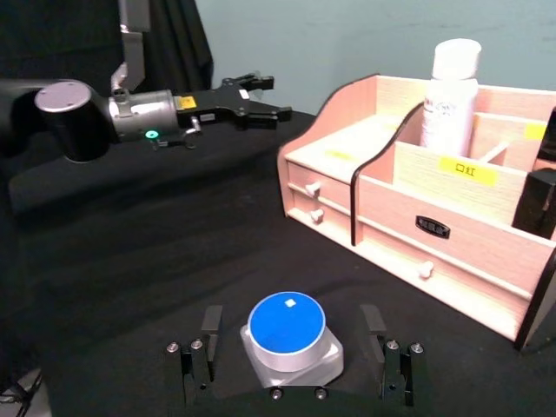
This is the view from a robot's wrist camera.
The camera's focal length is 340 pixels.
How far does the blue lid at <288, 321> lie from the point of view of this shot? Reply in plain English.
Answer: Along the camera's viewing axis, the blue lid at <288, 321> is 24 cm out.
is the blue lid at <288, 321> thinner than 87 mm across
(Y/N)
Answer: Y
